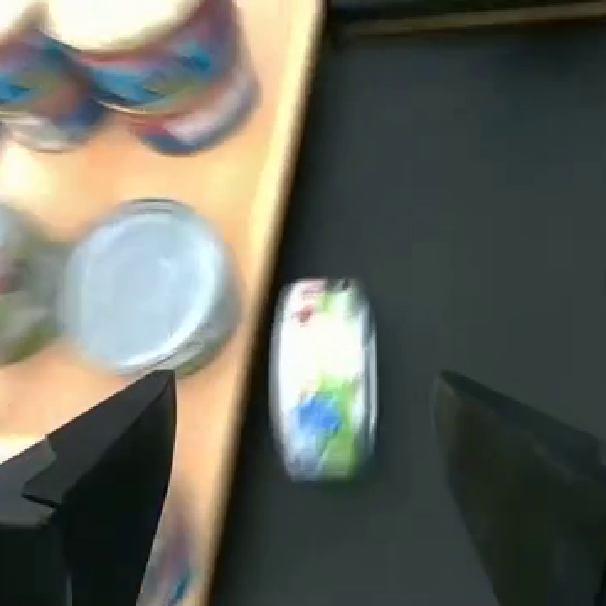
the shelf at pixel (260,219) depth (from camera) - 27.2 centimeters.
length of the tin - 8.2 centimeters.
the tin_width - 4.2 centimeters.
viewer distance to the tin - 20.8 centimeters.
distance the tin at pixel (322,401) to the shelf - 10.4 centimeters.
